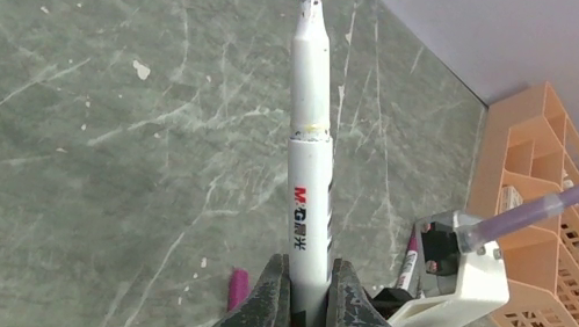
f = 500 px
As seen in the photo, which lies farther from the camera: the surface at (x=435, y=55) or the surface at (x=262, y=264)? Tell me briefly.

The surface at (x=435, y=55) is deeper.

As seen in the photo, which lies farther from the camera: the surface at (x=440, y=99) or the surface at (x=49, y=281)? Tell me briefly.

The surface at (x=440, y=99) is deeper.

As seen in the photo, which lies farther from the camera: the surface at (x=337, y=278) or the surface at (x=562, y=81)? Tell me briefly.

The surface at (x=562, y=81) is deeper.

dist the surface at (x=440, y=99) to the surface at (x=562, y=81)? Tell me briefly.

I get 20.0 centimetres.

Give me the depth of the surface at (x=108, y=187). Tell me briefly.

Looks like 31.1 centimetres.

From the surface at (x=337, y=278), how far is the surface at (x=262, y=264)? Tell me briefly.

Looks like 25.7 centimetres.

